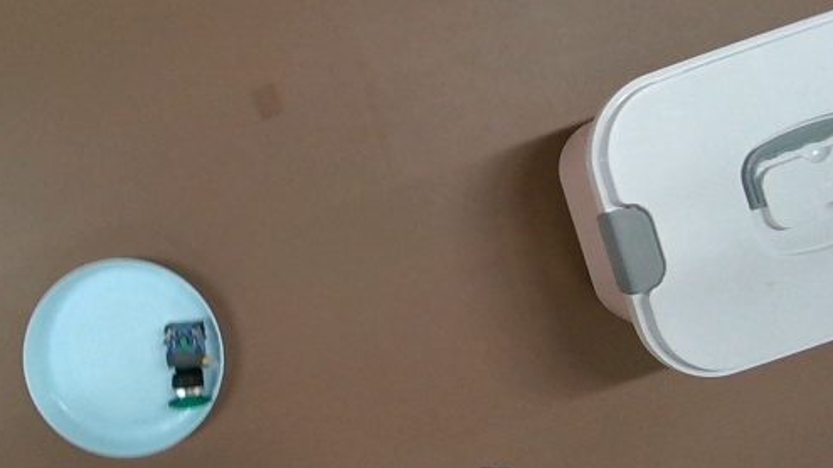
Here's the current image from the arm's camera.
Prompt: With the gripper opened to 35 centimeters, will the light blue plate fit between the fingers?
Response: Yes.

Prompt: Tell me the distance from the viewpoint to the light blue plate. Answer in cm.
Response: Roughly 61.9 centimeters.

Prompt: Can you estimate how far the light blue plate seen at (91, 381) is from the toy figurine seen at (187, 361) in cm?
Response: Roughly 10.4 centimeters.

